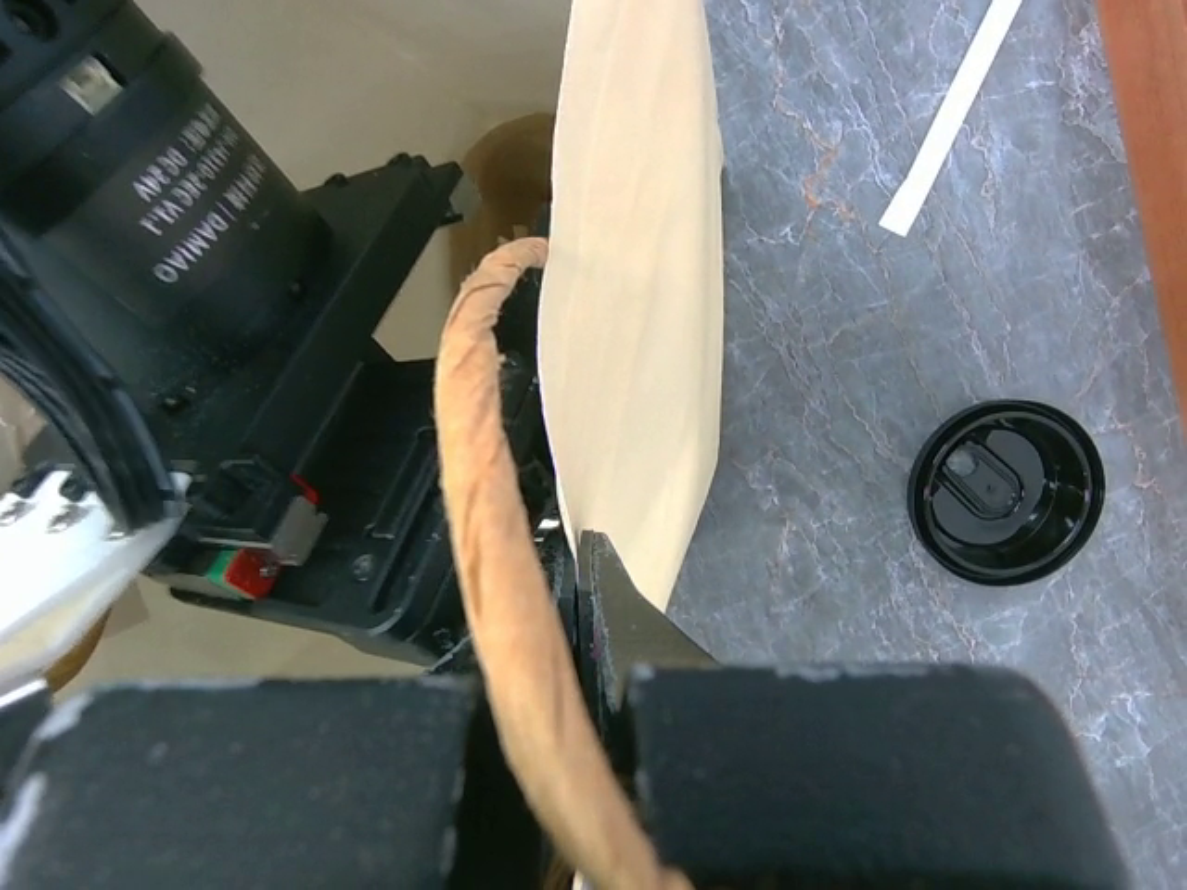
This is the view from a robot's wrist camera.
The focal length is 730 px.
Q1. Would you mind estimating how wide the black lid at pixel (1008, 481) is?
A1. 8.8 cm

